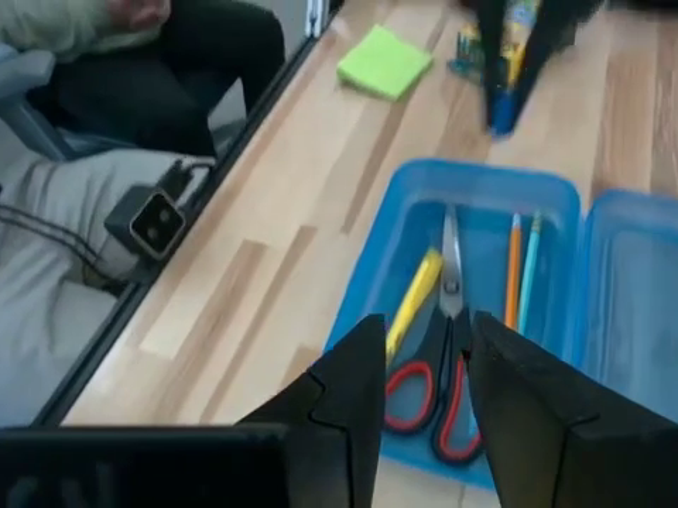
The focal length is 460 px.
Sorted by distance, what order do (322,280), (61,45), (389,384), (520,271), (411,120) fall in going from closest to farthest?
(389,384)
(520,271)
(322,280)
(411,120)
(61,45)

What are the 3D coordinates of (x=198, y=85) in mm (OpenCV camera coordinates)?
(-363, -440, 1232)

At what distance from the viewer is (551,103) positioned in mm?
415

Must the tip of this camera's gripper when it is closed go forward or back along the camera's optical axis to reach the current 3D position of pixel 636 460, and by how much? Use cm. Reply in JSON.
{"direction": "back", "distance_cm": 6.5}

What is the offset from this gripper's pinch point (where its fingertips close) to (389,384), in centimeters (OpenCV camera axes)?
(1.1, 6.4, 18.3)

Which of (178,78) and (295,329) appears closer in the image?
(295,329)

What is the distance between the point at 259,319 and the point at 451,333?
14.3cm

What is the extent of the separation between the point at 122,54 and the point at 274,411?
4.016 ft

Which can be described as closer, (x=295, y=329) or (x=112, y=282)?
(x=295, y=329)

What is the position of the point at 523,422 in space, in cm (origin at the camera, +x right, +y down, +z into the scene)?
(2.9, 2.6, 6.8)

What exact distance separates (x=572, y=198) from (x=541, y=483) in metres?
0.29

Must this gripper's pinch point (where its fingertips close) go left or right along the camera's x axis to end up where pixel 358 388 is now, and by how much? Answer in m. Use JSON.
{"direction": "left", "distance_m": 0.018}

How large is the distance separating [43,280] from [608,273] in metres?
0.70

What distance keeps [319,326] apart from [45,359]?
0.44 m

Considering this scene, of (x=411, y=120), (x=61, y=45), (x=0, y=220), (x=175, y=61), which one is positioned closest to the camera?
(x=411, y=120)

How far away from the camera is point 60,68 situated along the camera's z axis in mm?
1054

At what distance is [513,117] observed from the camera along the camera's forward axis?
23.7 centimetres

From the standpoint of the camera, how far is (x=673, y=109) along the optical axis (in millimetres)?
380

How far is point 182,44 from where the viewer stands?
1181 millimetres

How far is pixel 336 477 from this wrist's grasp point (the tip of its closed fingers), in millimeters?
61

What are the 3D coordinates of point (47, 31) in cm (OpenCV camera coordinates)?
(-58.3, -44.7, 97.6)

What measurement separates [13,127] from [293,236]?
2.543ft

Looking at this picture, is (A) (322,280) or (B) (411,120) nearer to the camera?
(A) (322,280)

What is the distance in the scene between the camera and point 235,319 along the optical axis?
354 millimetres

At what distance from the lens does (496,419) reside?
3.16 inches

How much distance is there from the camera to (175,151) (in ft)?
3.67

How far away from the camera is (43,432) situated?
38 millimetres
